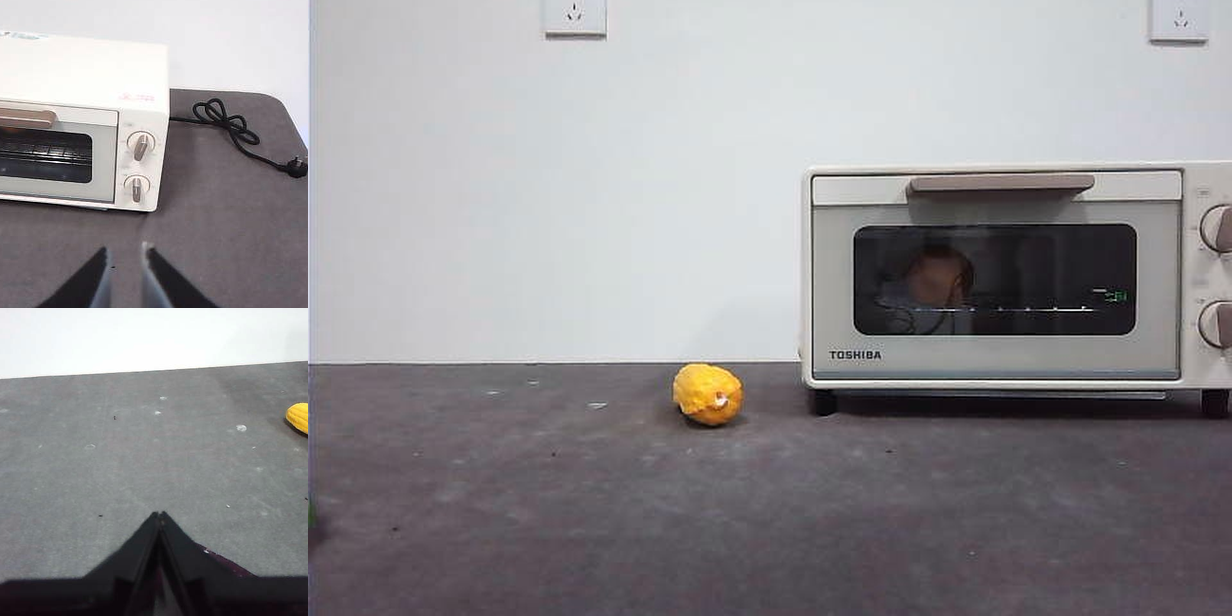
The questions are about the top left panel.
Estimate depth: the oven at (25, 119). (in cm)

52.0

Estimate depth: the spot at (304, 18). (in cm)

95.4

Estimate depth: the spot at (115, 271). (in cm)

58.3

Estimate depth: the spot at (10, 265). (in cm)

56.6

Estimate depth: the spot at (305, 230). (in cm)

69.5

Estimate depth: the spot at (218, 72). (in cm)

102.1

